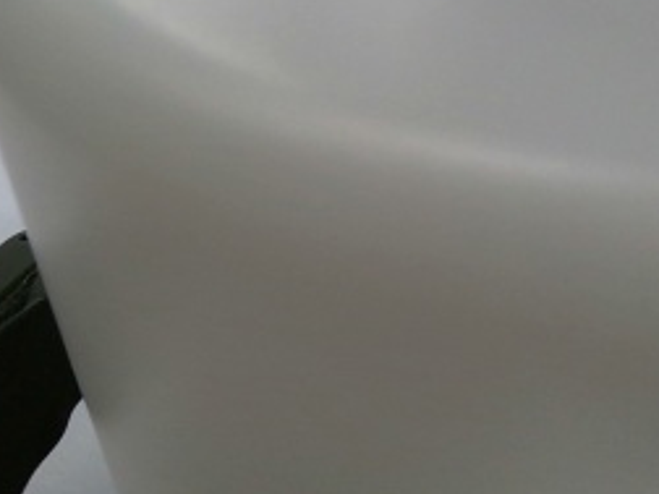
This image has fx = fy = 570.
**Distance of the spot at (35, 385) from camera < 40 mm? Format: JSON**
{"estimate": false}

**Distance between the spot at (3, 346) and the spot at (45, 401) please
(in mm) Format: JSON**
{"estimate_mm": 11}

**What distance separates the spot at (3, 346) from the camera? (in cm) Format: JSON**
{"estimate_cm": 6.6}

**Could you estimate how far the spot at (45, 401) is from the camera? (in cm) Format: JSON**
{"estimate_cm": 7.3}

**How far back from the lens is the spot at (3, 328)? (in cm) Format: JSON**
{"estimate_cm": 6.6}

